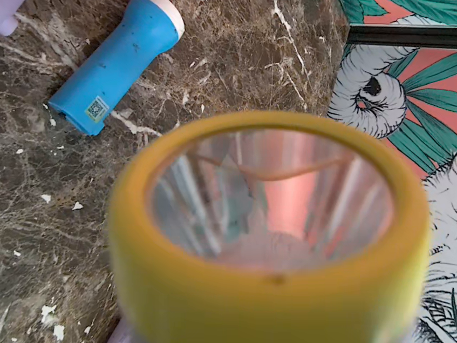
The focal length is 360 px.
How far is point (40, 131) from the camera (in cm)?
26.8
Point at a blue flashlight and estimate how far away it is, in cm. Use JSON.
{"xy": [149, 30], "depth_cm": 29.0}
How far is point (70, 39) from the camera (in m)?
0.277
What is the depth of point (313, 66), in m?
0.654
